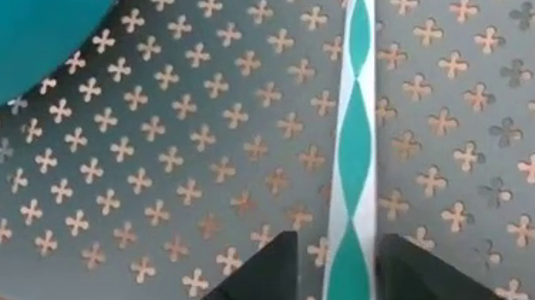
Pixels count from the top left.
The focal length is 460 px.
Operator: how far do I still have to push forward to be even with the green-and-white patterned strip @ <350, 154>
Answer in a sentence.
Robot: The fingertips would draw level with the green-and-white patterned strip @ <350, 154> after a forward move of 2 cm.
